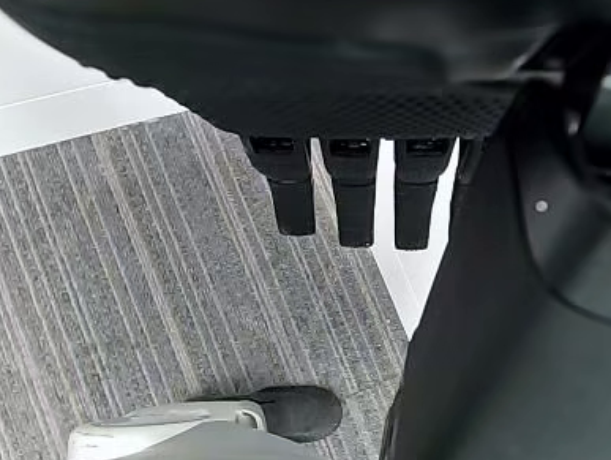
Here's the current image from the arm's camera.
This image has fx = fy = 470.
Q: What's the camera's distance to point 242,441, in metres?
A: 0.117 m
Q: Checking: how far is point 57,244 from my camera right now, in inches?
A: 26.2 in
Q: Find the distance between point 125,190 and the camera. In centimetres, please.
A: 68.0 cm
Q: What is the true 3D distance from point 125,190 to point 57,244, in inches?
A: 4.2 in
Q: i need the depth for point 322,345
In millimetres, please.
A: 633 mm
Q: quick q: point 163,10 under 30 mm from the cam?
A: No
